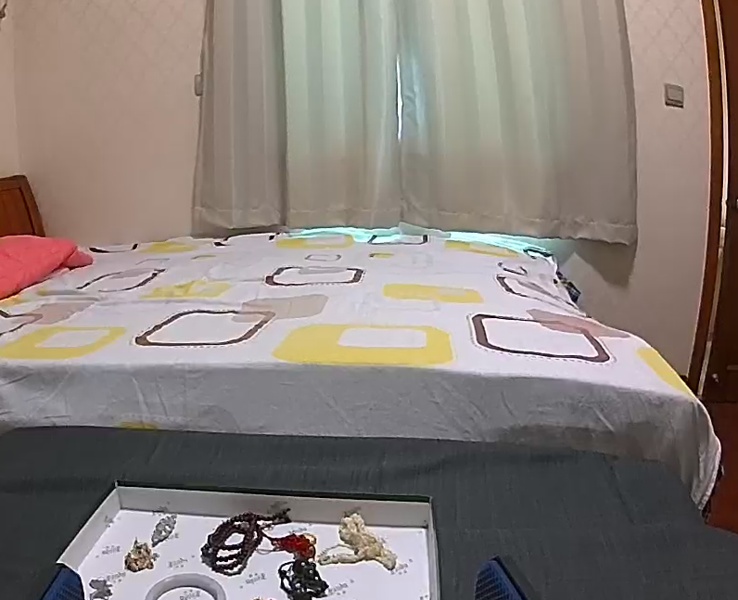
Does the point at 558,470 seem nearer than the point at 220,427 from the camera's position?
Yes

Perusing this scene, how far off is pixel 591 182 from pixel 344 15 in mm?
1059

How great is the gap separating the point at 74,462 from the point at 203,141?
66.27 inches

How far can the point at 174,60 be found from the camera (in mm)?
2075

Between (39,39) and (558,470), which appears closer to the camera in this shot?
(558,470)

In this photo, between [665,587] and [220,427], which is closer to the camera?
[665,587]

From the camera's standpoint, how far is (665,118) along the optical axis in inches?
76.21

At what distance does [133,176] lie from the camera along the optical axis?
219.1cm

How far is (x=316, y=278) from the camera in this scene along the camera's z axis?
1366mm

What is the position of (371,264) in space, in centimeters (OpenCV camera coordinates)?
(0.8, -9.7, 157.1)

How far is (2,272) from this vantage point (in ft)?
4.656

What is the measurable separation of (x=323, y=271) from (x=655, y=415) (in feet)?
3.078

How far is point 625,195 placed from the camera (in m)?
1.971

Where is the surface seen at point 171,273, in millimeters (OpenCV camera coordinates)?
(-543, -86, 1516)

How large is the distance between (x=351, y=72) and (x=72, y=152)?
4.018ft

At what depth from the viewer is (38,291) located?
1416mm

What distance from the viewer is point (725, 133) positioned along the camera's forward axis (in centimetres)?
189.4
